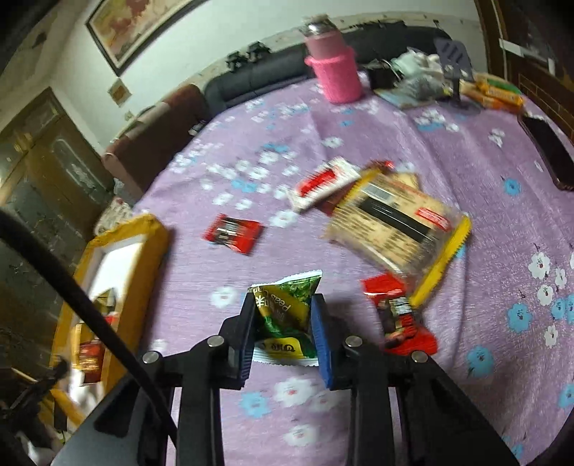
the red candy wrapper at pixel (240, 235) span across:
3.0 centimetres
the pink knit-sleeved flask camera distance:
26.6 centimetres
